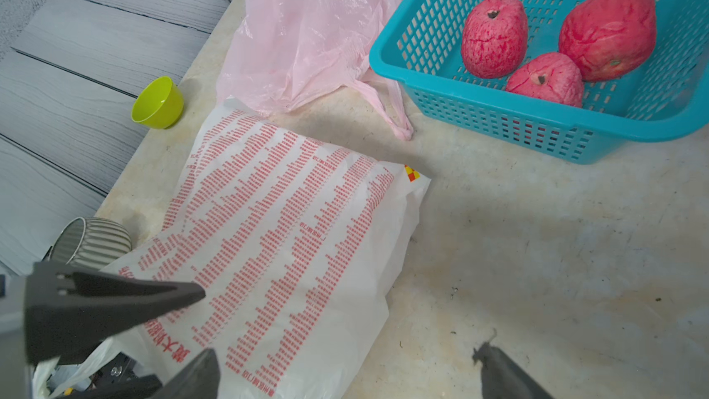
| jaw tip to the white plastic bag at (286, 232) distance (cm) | 14.0 |
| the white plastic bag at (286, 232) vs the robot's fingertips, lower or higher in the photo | higher |
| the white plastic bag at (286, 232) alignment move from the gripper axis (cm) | left 5.4, down 3.8 |
